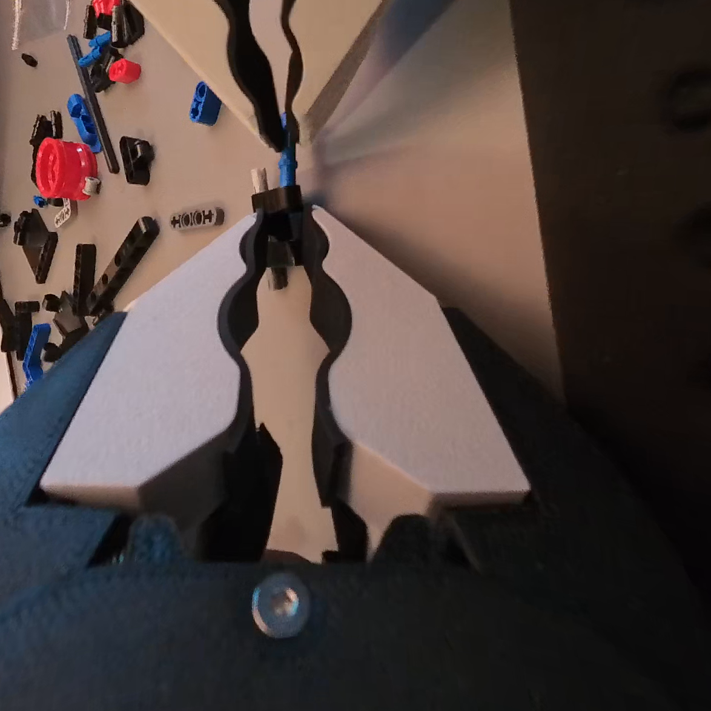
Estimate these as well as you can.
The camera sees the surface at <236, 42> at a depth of 3.7 in.
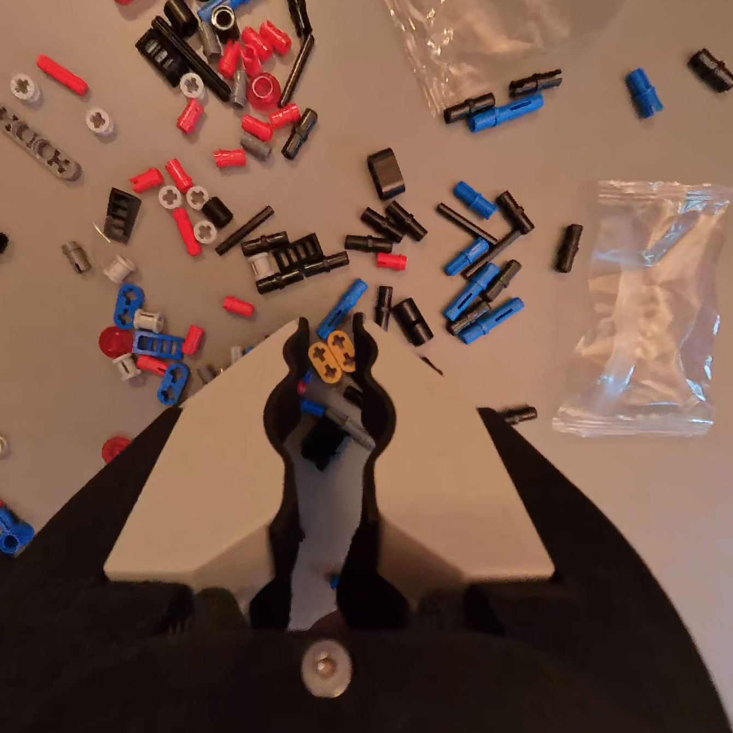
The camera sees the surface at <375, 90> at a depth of 5.8 in.
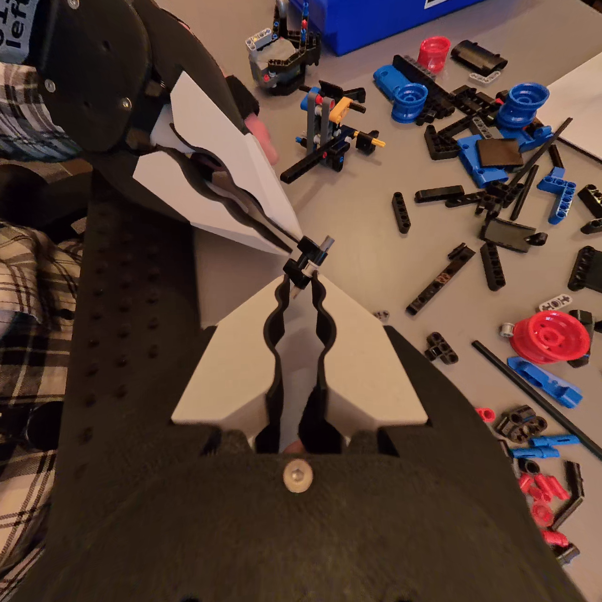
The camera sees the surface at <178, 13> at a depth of 16.8 in.
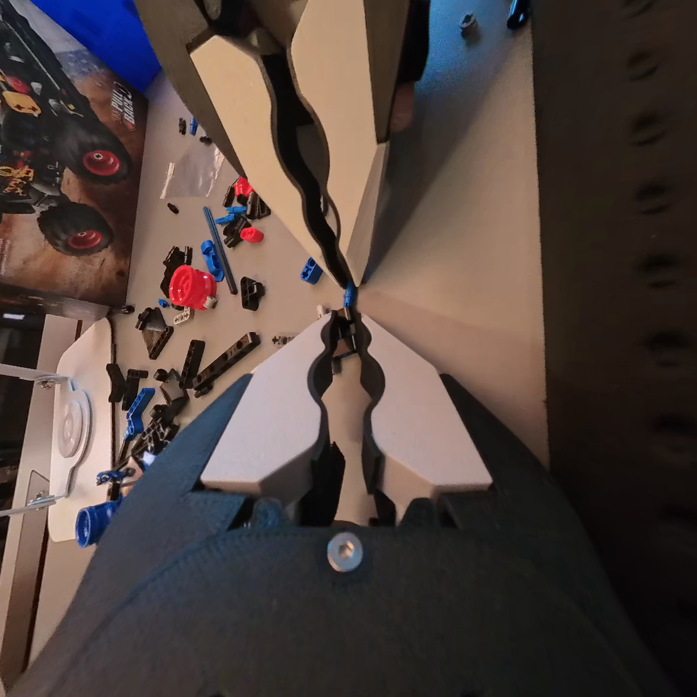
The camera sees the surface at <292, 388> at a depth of 3.5 in.
